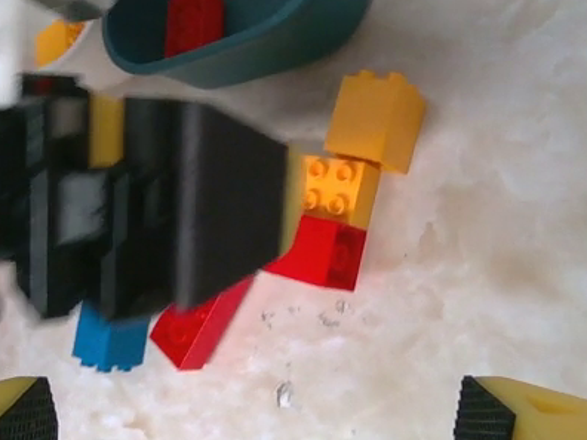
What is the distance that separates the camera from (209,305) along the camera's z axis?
0.32 m

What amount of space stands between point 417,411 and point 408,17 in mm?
196

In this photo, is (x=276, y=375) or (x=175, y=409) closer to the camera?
(x=276, y=375)

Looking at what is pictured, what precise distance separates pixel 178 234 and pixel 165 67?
0.17 m

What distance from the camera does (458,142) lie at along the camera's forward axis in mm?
281

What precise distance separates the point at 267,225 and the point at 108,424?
0.26 meters

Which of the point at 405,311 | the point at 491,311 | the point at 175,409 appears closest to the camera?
the point at 491,311

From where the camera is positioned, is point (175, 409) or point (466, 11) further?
point (175, 409)

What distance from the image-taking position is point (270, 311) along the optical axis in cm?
32.3

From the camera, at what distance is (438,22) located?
0.973 feet

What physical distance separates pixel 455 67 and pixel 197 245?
185 mm

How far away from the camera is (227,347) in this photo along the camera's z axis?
1.099 ft

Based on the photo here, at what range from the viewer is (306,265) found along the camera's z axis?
279 millimetres

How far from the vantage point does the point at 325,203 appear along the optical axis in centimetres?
29.2

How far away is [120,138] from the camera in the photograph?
16.2cm

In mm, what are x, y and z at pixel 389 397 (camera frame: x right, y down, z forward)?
(44, 83, 280)

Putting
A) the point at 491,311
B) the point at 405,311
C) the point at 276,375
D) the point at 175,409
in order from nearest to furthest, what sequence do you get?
the point at 491,311, the point at 405,311, the point at 276,375, the point at 175,409

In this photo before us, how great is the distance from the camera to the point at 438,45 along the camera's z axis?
11.60 inches

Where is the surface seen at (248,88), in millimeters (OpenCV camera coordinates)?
(-28, -82, 358)

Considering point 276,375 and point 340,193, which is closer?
point 340,193

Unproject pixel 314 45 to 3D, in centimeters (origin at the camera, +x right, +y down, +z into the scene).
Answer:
(1.1, -9.2, 30.3)

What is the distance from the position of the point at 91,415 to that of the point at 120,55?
0.24 m

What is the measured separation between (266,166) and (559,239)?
0.477 feet
